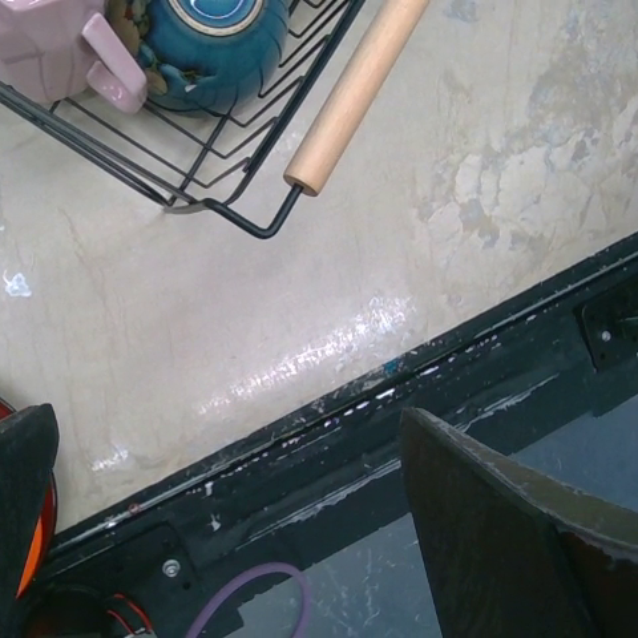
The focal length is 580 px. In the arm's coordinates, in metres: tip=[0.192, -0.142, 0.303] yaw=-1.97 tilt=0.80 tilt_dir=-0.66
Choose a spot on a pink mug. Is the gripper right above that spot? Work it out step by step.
Pink mug: pixel (45, 43)
Going straight down, the gripper lands at: (141, 325)
Error right in the picture ≈ -0.056 m
Error up in the picture ≈ 0.156 m
Picture right, in the arm's axes = (cos(yaw), sin(yaw)) = (cos(-1.97), sin(-1.97)) = (-0.389, -0.921)
Picture up, in the arm's axes = (-sin(yaw), cos(yaw)) = (0.921, -0.389)
Move = error right × picture right + error up × picture up = -0.056 × (-0.389, -0.921) + 0.156 × (0.921, -0.389) = (0.165, -0.009) m
New position = tip + move = (0.192, -0.142) + (0.165, -0.009) = (0.357, -0.151) m
Length of the move = √(0.165² + (-0.009)²) = 0.165 m
Lined up (within 0.02 m)? 0.165 ≥ 0.02, so no
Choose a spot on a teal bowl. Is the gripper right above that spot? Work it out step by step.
Teal bowl: pixel (202, 43)
Going straight down, the gripper lands at: (141, 325)
Error right in the picture ≈ 0.029 m
Error up in the picture ≈ 0.172 m
Picture right, in the arm's axes = (cos(yaw), sin(yaw)) = (cos(-1.97), sin(-1.97)) = (-0.389, -0.921)
Picture up, in the arm's axes = (-sin(yaw), cos(yaw)) = (0.921, -0.389)
Move = error right × picture right + error up × picture up = 0.029 × (-0.389, -0.921) + 0.172 × (0.921, -0.389) = (0.147, -0.094) m
New position = tip + move = (0.192, -0.142) + (0.147, -0.094) = (0.339, -0.236) m
Length of the move = √(0.147² + (-0.094)²) = 0.174 m
Lined up (within 0.02 m)? 0.174 ≥ 0.02, so no
